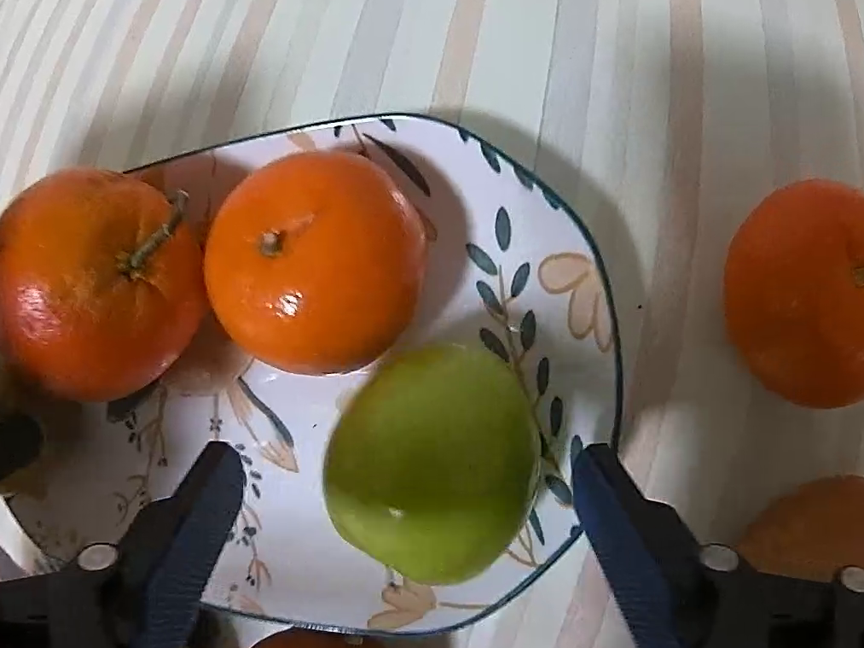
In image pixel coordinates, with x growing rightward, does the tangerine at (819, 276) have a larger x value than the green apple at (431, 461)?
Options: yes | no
yes
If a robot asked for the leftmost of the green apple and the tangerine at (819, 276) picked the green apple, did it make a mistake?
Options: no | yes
no
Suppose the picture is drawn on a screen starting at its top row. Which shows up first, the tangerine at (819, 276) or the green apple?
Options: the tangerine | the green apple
the tangerine
